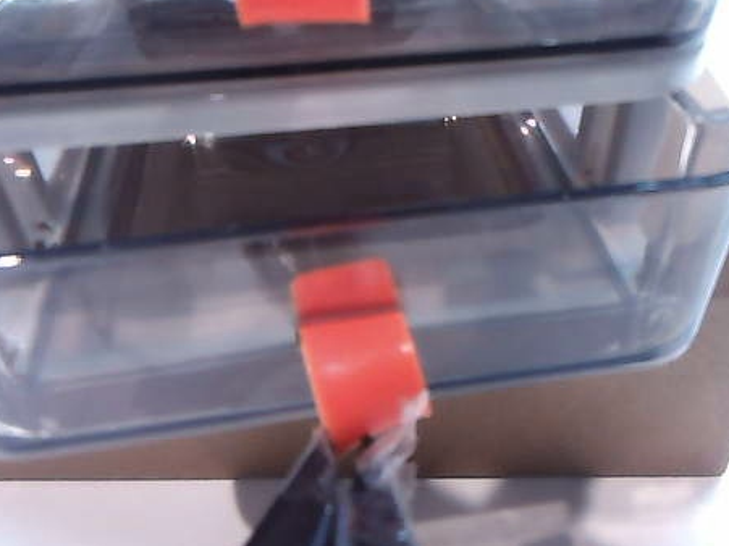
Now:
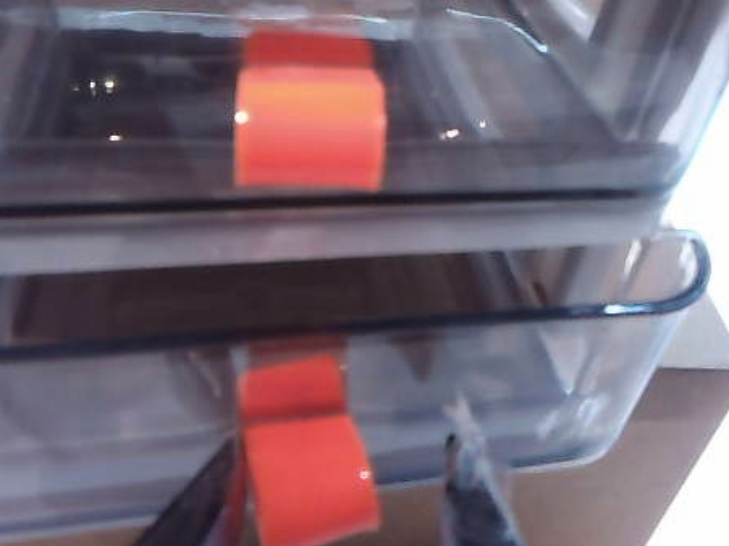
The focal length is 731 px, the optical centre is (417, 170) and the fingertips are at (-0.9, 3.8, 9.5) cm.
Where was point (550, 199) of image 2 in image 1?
[573, 53]
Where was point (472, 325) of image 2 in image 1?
[514, 207]
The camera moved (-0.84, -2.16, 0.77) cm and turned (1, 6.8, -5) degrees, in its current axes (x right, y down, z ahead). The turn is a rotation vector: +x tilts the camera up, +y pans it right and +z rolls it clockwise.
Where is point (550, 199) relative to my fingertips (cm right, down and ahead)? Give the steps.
In image 1: (573, 53)
Lens distortion: small
Corrected for the turn = (573, 53) rotated by (-1, -6.8, 5) degrees = (493, 78)
Shift in y = 78 - 199 = -121 px
Pixels from centre = 78 - 170 = -92 px
Depth = (focal length * move down - pixels from centre * move ahead) / shift = (731 * (-2.16) - (-92) * 0.77) / (-121) = (-1578.96 - (-70.84)) / (-121) = -1508.12 / (-121) = 12.5 cm
Right of the camera = (x - centre x) * depth / focal length = (550 - 417) * 12.5 / 731 = 2.3 cm
Down from the camera = (y - centre y) * depth / focal length = (199 - 170) * 12.5 / 731 = 0.5 cm
From the fingertips = (right, down, depth) - fingertips = (2.3, 0.5, 12.5) - (-0.9, 3.8, 9.5) = (3.2, -3.3, 3.0) cm
Between the fingers? no
